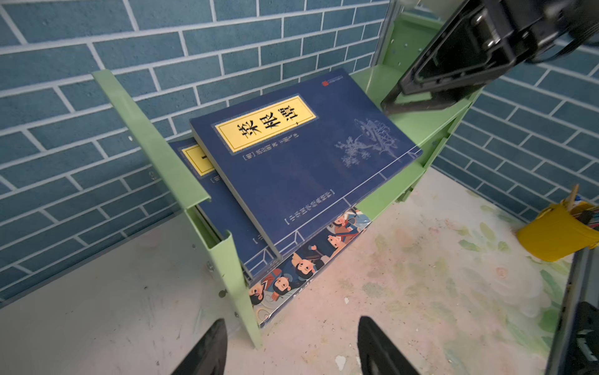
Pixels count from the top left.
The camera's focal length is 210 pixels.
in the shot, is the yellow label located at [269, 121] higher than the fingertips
Yes.
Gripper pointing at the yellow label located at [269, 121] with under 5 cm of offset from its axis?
No.
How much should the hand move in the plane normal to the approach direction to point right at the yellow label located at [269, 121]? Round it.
Left by 2 cm, then up by 6 cm.
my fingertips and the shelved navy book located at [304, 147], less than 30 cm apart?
Yes.
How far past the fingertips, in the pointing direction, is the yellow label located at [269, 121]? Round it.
About 15 cm.
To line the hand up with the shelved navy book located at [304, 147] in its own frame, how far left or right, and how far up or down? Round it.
Right by 1 cm, then up by 4 cm.
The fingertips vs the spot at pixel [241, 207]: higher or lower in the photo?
Lower.
